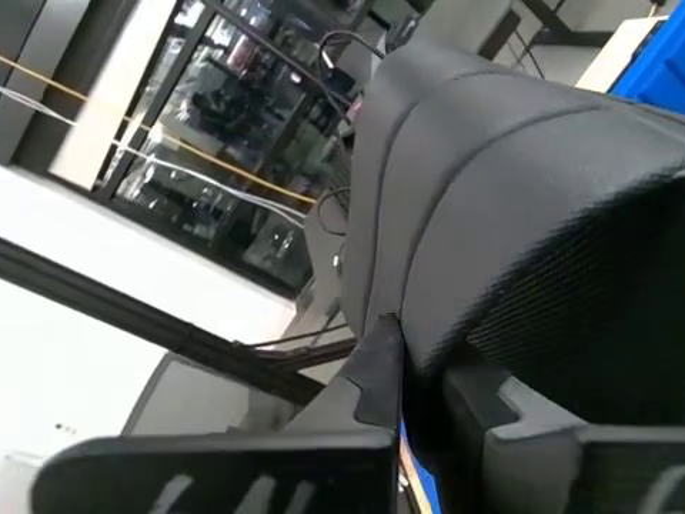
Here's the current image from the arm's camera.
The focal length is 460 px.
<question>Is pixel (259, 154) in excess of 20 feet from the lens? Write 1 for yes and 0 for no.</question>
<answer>0</answer>
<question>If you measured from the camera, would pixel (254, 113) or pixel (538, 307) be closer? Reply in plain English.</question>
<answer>The nearer one is pixel (538, 307).</answer>
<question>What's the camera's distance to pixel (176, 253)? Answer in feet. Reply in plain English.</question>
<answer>It's about 11.4 feet away.</answer>
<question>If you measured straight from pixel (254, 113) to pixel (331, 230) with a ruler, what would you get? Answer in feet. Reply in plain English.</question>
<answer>Looks like 7.8 feet.</answer>
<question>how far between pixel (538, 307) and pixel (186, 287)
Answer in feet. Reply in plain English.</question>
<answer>It's about 11.6 feet.</answer>
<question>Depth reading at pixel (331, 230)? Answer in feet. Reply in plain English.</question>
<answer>Estimated at 4.0 feet.</answer>
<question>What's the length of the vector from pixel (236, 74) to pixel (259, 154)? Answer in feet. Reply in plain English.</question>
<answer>I get 1.8 feet.</answer>
